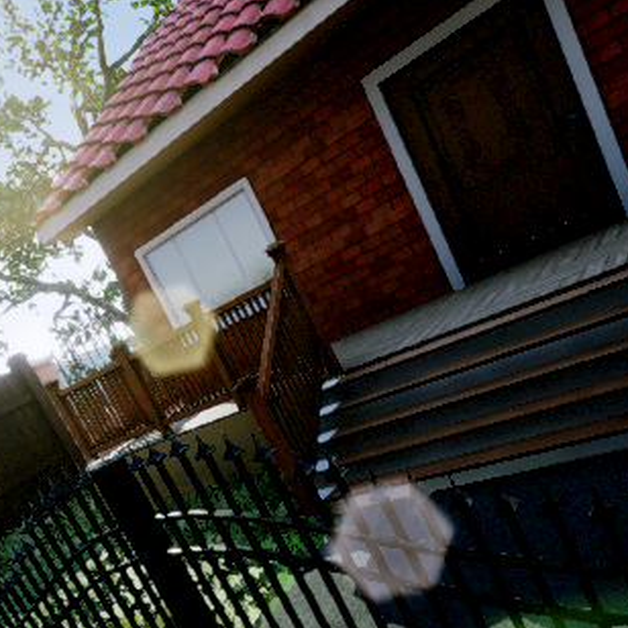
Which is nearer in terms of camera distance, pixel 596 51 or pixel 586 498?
pixel 586 498

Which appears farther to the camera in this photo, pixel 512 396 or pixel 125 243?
pixel 125 243

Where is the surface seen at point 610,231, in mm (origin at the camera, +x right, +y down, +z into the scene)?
(2460, -634, 5870)

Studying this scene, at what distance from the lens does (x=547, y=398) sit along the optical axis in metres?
4.09

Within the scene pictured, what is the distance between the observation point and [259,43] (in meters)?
6.48

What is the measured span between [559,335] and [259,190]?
429cm

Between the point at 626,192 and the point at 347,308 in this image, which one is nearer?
the point at 626,192

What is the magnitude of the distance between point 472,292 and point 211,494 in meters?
3.14

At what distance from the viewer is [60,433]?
9966 mm

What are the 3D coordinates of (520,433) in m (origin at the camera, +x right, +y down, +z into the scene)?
(1.26, 0.75, 4.04)

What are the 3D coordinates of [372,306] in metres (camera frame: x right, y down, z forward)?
(0.61, -0.03, 7.37)

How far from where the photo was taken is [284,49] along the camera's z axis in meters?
6.40

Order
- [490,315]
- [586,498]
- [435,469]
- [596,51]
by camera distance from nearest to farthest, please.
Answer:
[586,498]
[435,469]
[490,315]
[596,51]

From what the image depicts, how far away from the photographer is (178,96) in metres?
6.92

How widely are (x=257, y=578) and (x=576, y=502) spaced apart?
6.67 feet

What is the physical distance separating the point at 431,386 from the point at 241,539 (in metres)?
1.82

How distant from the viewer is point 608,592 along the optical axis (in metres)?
2.54

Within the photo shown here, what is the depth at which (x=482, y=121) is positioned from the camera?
255 inches

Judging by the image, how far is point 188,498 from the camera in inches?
259

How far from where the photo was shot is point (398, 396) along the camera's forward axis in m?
4.80

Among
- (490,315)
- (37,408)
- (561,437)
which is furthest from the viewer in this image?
(37,408)

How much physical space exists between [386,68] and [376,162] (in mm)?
829

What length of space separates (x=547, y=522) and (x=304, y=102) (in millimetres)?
5163
